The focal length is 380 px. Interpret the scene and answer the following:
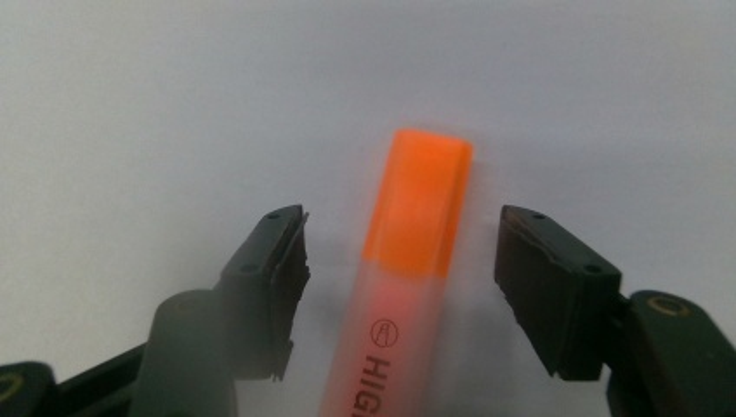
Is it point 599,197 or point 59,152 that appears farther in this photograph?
point 59,152

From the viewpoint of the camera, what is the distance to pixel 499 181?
11.6 cm

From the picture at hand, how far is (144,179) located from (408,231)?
0.094 metres

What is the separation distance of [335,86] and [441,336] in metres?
0.088

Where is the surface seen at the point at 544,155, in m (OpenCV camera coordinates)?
(0.055, -0.016, 0.116)

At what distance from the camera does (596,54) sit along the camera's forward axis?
0.121 m

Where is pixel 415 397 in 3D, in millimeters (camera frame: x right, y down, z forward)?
(12, 48, 95)

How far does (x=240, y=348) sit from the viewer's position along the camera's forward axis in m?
0.069

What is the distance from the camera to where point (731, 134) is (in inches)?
4.37

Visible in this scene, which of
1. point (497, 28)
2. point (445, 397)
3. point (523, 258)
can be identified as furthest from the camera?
point (497, 28)

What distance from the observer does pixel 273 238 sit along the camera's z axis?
79mm

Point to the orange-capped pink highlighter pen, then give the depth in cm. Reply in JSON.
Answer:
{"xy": [408, 261], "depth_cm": 10.1}

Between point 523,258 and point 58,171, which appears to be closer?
point 523,258

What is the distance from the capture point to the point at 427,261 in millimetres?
101

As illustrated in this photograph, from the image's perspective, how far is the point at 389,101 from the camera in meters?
0.126

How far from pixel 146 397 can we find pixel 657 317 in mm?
76

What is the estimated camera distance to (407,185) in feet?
0.348

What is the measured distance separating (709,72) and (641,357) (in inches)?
4.25
